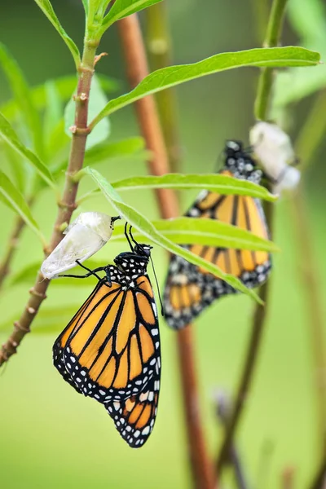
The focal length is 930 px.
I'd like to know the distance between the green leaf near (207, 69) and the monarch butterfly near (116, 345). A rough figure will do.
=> Approx. 8 centimetres
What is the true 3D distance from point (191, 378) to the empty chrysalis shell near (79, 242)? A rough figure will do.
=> Approx. 14 centimetres
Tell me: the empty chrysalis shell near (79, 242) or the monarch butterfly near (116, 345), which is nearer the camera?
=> The empty chrysalis shell
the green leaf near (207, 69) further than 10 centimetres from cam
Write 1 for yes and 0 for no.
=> 1
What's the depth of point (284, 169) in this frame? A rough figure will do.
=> Approx. 29 centimetres
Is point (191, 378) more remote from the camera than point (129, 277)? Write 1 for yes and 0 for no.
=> 1
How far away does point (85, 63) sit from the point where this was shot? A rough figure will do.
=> Approx. 22 centimetres
